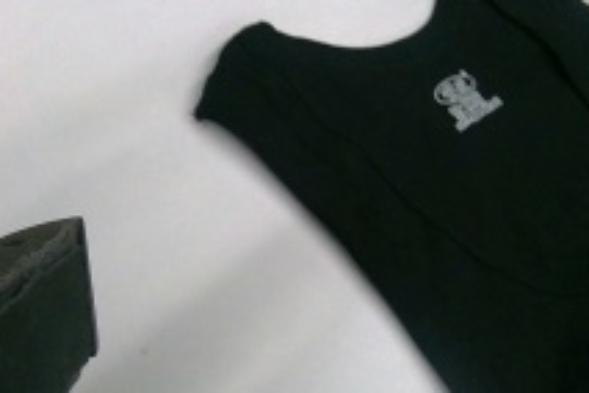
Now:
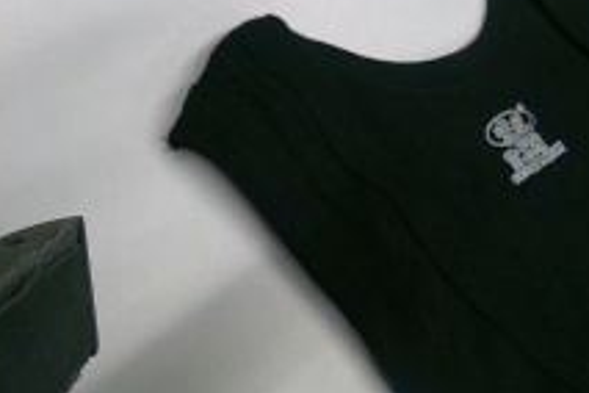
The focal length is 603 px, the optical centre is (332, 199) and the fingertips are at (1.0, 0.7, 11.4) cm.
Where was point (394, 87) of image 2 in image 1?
[359, 66]
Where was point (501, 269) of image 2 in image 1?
[449, 193]
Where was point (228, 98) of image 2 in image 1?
[234, 83]
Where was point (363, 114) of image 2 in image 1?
[336, 87]
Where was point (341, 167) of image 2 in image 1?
[321, 126]
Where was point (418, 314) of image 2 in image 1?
[385, 228]
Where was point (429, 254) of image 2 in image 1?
[391, 185]
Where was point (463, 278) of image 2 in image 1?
[418, 200]
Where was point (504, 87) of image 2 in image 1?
[449, 58]
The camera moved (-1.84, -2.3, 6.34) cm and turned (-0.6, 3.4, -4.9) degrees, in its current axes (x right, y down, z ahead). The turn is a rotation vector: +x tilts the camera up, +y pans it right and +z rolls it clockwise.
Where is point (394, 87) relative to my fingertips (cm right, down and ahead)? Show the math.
Same point in image 1: (359, 66)
Lens distortion: small
Corrected for the turn = (359, 66) rotated by (0.6, -3.4, 4.9) degrees = (335, 61)
Shift in x = 335 - 394 = -59 px
Pixels from centre = 335 - 332 = 3 px
Depth = (focal length * move right - pixels from centre * move ahead) / shift = (603 * (-1.84) - 3 * 6.34) / (-59) = (-1109.52 - 19.02) / (-59) = -1128.54 / (-59) = 19.1 cm
Right of the camera = (x - centre x) * depth / focal length = (394 - 332) * 19.1 / 603 = 2.0 cm
Down from the camera = (y - centre y) * depth / focal length = (87 - 199) * 19.1 / 603 = -3.5 cm
From the fingertips = (right, down, depth) - fingertips = (2.0, -3.5, 19.1) - (1.0, 0.7, 11.4) = (1.0, -4.2, 7.7) cm
Between the fingers? no
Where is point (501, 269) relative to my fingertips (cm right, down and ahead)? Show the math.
Same point in image 1: (449, 193)
Lens distortion: small
Corrected for the turn = (449, 193) rotated by (0.6, -3.4, 4.9) degrees = (413, 195)
Shift in x = 413 - 501 = -88 px
Pixels from centre = 413 - 332 = 81 px
Depth = (focal length * move right - pixels from centre * move ahead) / shift = (603 * (-1.84) - 81 * 6.34) / (-88) = (-1109.52 - 513.54) / (-88) = -1623.06 / (-88) = 18.4 cm
Right of the camera = (x - centre x) * depth / focal length = (501 - 332) * 18.4 / 603 = 5.2 cm
Down from the camera = (y - centre y) * depth / focal length = (269 - 199) * 18.4 / 603 = 2.1 cm
From the fingertips = (right, down, depth) - fingertips = (5.2, 2.1, 18.4) - (1.0, 0.7, 11.4) = (4.2, 1.4, 7.0) cm
Between the fingers? no
